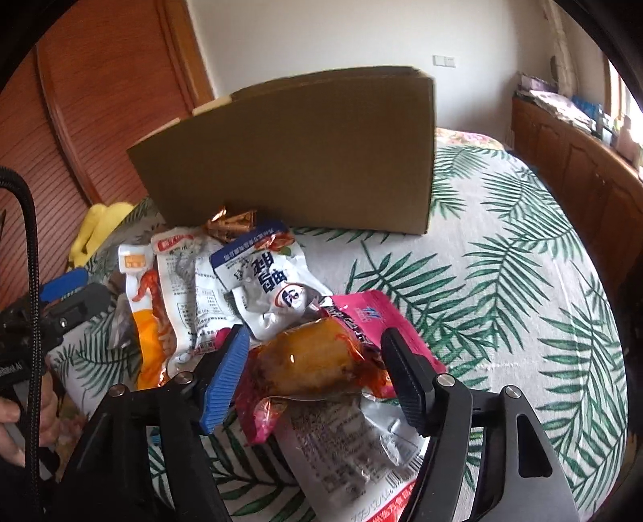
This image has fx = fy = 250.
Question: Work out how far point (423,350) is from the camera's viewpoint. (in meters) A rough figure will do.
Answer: 0.11

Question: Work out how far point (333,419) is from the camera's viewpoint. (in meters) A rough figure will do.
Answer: 0.09

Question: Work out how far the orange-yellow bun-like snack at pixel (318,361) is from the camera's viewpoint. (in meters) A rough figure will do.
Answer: 0.10

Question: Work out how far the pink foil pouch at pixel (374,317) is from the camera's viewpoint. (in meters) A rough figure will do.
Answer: 0.13

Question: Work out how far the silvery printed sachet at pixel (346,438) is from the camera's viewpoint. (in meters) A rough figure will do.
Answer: 0.08

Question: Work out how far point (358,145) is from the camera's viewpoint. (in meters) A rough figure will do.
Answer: 0.14

